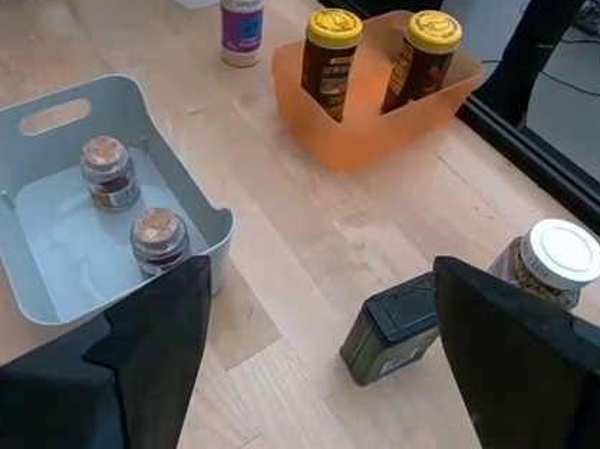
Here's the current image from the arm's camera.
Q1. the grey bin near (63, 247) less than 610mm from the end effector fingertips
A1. Yes.

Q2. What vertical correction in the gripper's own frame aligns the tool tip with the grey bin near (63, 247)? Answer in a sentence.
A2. It's 116mm down in the gripper's frame.

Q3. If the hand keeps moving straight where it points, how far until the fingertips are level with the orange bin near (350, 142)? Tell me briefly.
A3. 301mm along the approach axis.

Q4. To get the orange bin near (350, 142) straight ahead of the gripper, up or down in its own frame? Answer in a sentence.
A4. Move the gripper down.

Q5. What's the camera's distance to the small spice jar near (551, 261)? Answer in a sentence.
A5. It's about 272mm away.

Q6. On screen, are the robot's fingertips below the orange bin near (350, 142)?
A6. Yes.

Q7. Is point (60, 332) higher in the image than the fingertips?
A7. No.

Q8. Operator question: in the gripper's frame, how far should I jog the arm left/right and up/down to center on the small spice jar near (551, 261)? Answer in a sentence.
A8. Move 151mm to the right and 78mm down.

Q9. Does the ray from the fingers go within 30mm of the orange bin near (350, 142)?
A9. No.

